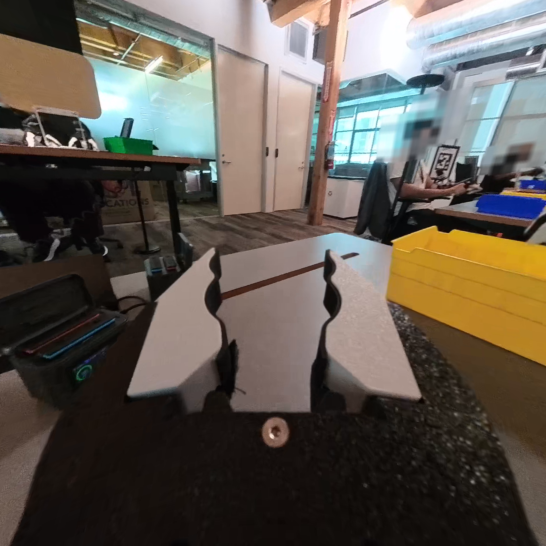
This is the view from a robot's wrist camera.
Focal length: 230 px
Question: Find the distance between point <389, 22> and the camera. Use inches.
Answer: Somewhere near 139.0 inches.

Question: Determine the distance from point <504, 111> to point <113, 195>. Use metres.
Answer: I'd say 7.718 metres.

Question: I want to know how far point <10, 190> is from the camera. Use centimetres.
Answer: It's roughly 141.1 centimetres from the lens.

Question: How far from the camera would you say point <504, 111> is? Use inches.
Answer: Point <504, 111> sits about 194.1 inches away.

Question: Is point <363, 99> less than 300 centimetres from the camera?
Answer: no

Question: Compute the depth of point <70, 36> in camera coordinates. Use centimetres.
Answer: Estimated at 92.4 centimetres.

